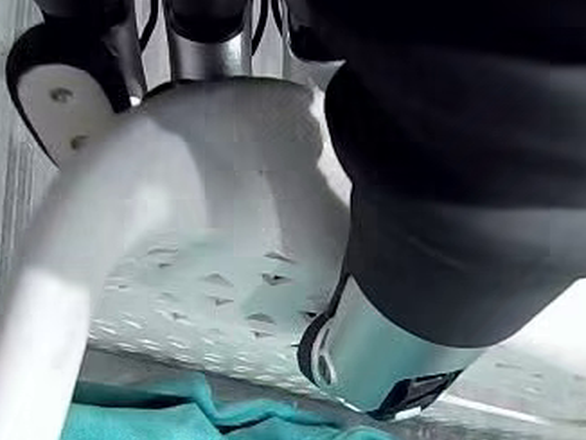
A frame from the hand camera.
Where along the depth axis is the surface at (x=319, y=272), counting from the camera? 9.8 centimeters
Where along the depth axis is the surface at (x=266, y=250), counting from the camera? 9.5 centimeters
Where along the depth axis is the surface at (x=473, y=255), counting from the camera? 6.3 centimeters
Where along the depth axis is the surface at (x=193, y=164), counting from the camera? 8.9 centimeters
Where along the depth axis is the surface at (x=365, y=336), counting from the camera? 9.2 centimeters
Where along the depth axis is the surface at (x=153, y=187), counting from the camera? 8.9 centimeters
